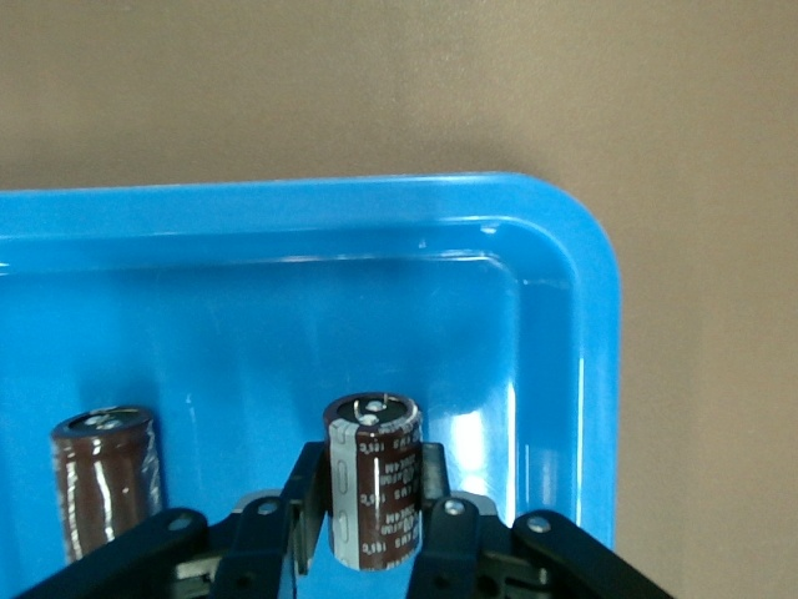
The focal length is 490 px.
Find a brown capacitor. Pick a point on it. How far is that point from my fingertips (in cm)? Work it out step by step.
Where the fingertips would meet: at (372, 487), depth ≈ 16.4 cm
Brown capacitor: at (372, 479), depth ≈ 13.6 cm
Ahead = object depth - fingertip depth = 13.6 - 16.4 = -2.8 cm
Right of the fingertips ≈ 0.2 cm
Down from the fingertips ≈ -1.3 cm
Straight-line distance = √(ahead² + right² + down²) = √((-2.8)² + 0.2² + (-1.3)²) = 3.1 cm
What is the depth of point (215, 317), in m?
0.17
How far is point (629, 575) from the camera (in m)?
0.09
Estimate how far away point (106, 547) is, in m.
0.10
